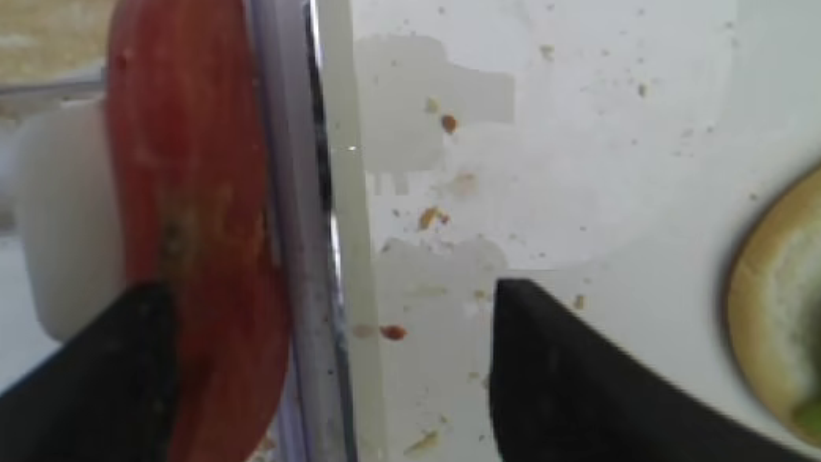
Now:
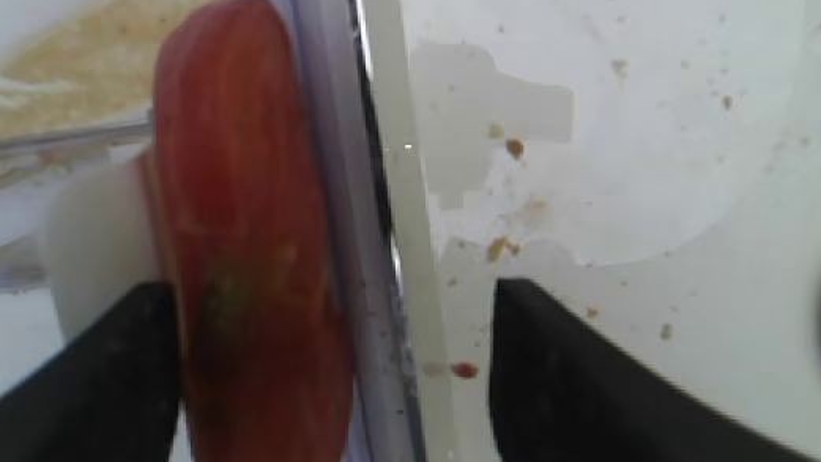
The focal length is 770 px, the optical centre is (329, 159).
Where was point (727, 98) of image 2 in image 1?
[642, 85]
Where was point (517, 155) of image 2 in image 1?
[450, 130]
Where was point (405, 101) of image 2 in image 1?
[349, 73]
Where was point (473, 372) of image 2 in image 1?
[401, 335]
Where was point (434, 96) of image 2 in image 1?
[376, 70]
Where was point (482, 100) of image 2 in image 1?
[421, 76]
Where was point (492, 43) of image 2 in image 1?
[432, 22]
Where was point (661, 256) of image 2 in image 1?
[577, 230]
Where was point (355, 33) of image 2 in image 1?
[304, 1]
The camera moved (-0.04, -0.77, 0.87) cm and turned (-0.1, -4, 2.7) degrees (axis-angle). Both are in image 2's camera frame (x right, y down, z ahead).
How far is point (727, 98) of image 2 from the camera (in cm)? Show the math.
Same point in image 1: (642, 85)
Lens distortion: small
Without the rotation = (642, 85) rotated by (0.1, 4, -2.7) degrees = (703, 65)
Shift in y = 65 - 98 = -33 px
Pixels from centre = 65 - 159 = -94 px
Depth = (focal length * move down - pixels from centre * move ahead) / shift = (770 * (-0.77) - (-94) * 0.87) / (-33) = (-592.9 - (-81.78)) / (-33) = -511.12 / (-33) = 15.5 cm
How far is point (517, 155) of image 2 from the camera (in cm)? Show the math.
Same point in image 1: (450, 130)
Lens distortion: small
Without the rotation = (450, 130) rotated by (0.1, 4, -2.7) degrees = (504, 121)
Shift in y = 121 - 155 = -34 px
Pixels from centre = 121 - 159 = -38 px
Depth = (focal length * move down - pixels from centre * move ahead) / shift = (770 * (-0.77) - (-38) * 0.87) / (-34) = (-592.9 - (-33.06)) / (-34) = -559.84 / (-34) = 16.5 cm
